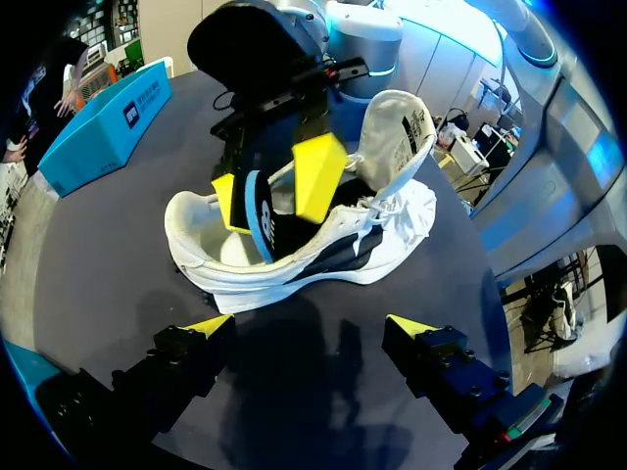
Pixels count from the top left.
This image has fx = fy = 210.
Seen from the camera, the surface at [342, 71] lies at a depth of 10 cm.
The surface at [222, 185] is at a depth of 12 cm.
The z-distance from the camera to the surface at [171, 228] is 10 cm.
The surface at [231, 125] lies at roughly 14 cm from the camera.
The distance between the lens and the surface at [295, 75] is 10 cm.
